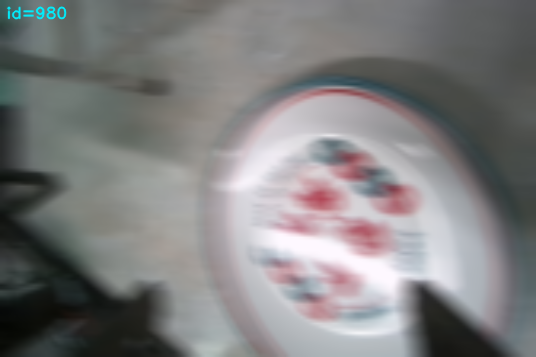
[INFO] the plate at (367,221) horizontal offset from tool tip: right by 58 millimetres
